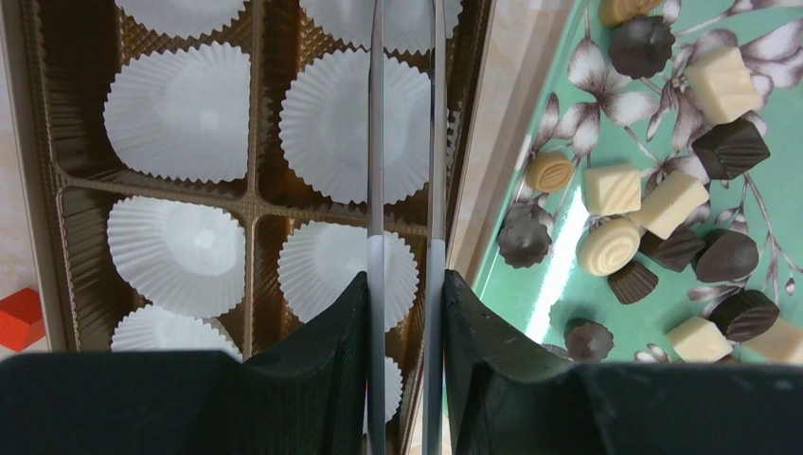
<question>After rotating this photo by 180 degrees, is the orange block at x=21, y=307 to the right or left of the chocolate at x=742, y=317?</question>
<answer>Right.</answer>
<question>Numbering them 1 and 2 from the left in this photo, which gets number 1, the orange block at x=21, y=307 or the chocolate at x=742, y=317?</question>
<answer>The orange block.</answer>
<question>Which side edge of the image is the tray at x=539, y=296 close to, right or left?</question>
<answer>Right.</answer>
